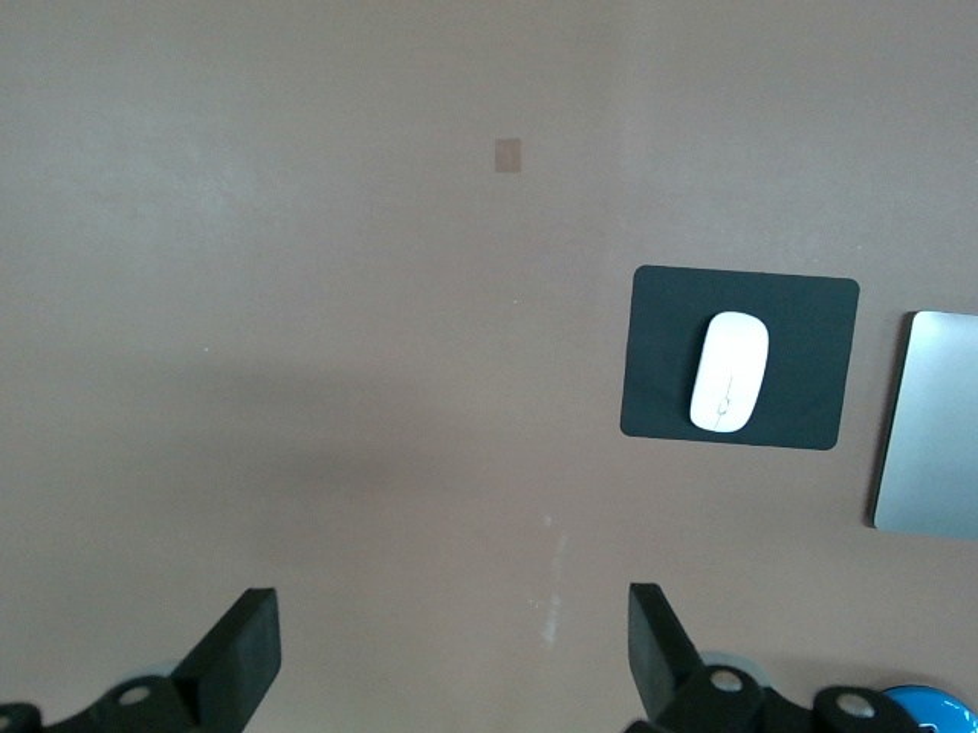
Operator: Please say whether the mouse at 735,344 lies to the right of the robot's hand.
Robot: yes
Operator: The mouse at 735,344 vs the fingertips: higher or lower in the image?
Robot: higher
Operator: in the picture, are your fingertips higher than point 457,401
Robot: no
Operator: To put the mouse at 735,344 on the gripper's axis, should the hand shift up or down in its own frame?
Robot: up
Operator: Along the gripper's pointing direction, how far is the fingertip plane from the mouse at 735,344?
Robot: 37.8 cm
